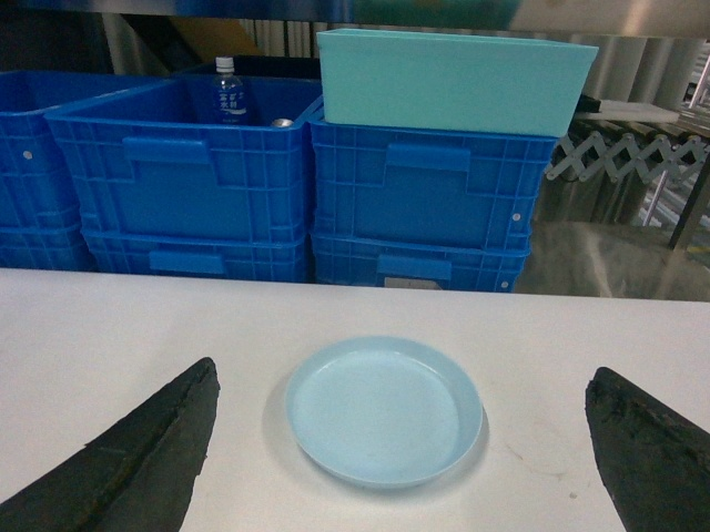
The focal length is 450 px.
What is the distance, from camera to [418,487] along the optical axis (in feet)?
1.182

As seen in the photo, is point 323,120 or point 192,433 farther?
point 323,120

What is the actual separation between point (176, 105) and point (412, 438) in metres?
0.775

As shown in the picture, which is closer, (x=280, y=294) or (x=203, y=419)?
(x=203, y=419)

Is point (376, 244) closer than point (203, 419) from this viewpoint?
No

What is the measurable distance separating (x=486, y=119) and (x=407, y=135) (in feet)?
0.315

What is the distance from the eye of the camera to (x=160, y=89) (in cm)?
80.0

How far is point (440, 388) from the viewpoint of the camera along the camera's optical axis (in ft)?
1.498

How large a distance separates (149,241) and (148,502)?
607 mm

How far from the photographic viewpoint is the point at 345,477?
0.354 meters

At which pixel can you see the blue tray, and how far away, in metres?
(384, 410), 0.428 metres

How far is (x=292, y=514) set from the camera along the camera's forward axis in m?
0.335

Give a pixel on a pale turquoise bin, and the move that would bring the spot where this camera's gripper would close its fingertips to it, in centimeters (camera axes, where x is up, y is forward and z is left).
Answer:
(449, 78), offset (25.1, 41.0, -9.3)

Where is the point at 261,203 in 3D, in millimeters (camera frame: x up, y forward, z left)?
(94, 581, 131)

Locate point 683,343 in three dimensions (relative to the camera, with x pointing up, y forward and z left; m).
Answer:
(-0.084, 0.544, -0.398)

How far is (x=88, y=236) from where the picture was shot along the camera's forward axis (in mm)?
628

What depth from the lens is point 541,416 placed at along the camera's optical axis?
1.411 ft

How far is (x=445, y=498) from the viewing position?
35.3 centimetres

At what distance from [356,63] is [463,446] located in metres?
0.425
